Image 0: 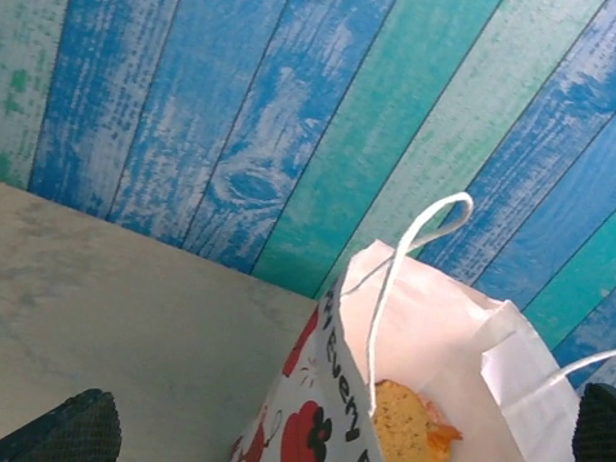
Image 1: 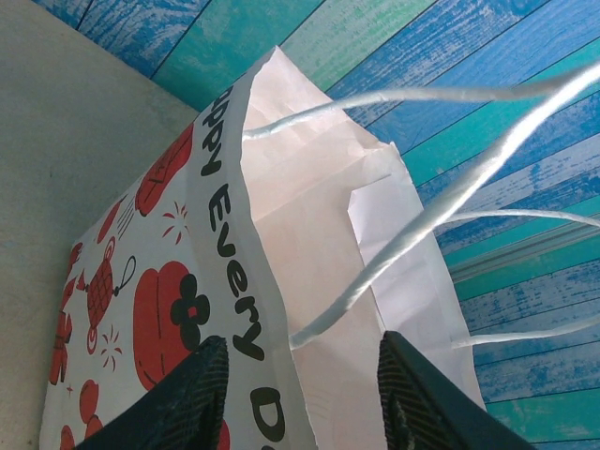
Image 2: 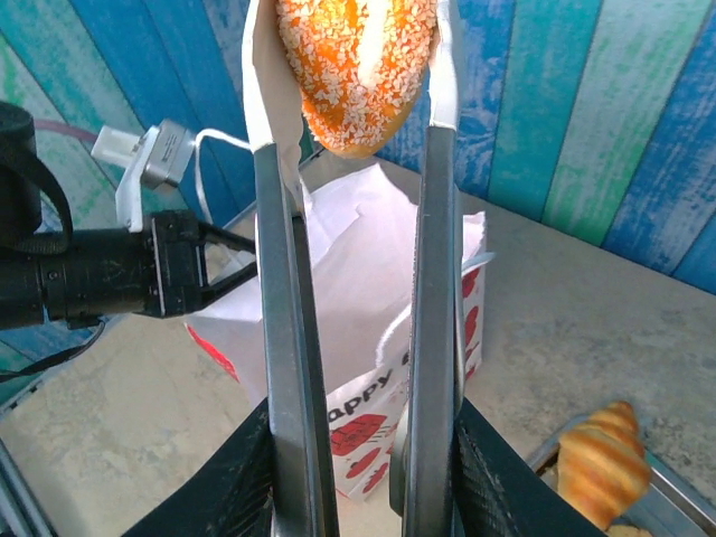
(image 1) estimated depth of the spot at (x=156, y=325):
163 mm.
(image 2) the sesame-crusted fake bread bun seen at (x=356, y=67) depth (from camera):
135 mm.
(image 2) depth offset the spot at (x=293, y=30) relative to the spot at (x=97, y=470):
-393 mm.
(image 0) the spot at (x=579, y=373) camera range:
781 mm.
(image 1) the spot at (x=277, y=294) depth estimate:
108 mm.
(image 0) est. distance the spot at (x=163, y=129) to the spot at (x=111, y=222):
148 mm.
